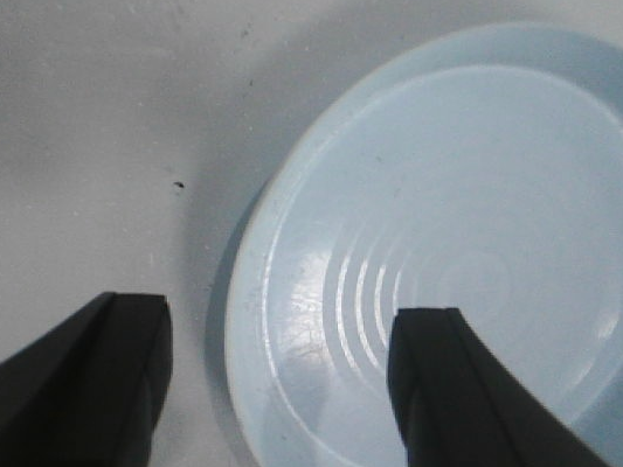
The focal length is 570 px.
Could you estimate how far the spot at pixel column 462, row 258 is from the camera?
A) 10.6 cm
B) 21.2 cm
B
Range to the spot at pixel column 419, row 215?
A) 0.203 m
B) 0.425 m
A
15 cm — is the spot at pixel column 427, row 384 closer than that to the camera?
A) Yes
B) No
A
